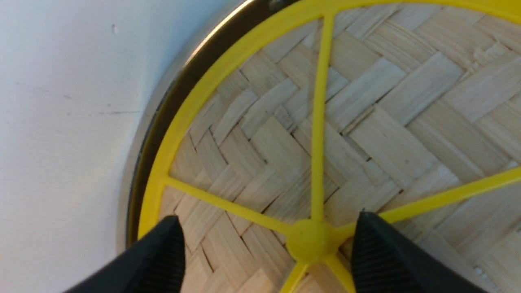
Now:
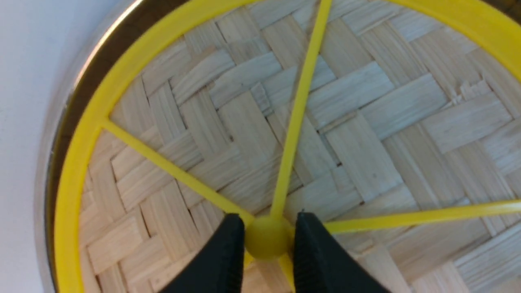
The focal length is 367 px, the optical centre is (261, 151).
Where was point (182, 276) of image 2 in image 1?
on the gripper
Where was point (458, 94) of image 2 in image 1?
moved
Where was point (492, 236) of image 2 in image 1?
out of view
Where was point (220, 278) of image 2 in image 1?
on the gripper
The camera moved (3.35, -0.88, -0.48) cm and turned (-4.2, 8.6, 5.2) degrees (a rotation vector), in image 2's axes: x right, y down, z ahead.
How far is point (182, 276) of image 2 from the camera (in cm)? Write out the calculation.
Same point in image 1: it moves with the camera, so can't triangulate
Depth by eye ≈ 8.0 cm
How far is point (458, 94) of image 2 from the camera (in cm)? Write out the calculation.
Same point in image 1: it moved, so can't triangulate
Depth by eye ≈ 13.1 cm
